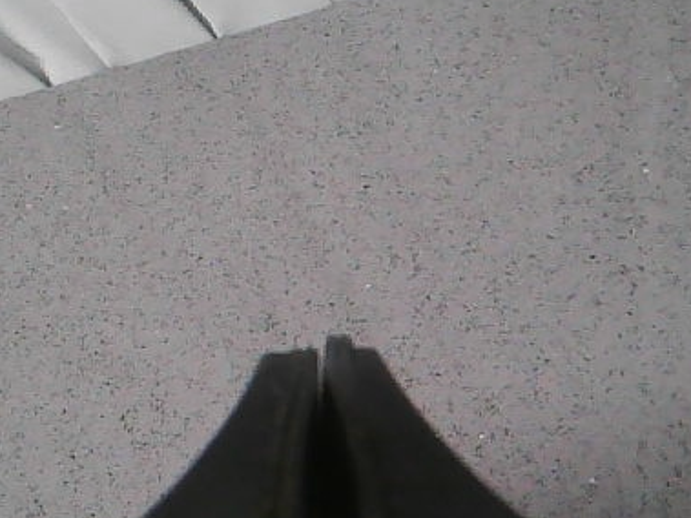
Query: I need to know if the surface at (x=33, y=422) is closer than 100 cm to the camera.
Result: yes
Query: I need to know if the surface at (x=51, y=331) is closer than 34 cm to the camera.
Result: no
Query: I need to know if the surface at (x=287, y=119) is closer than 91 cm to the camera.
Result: yes
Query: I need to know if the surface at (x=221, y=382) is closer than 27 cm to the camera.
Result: no
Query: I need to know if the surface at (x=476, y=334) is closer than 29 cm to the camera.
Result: no
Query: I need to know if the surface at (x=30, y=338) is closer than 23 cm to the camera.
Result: no
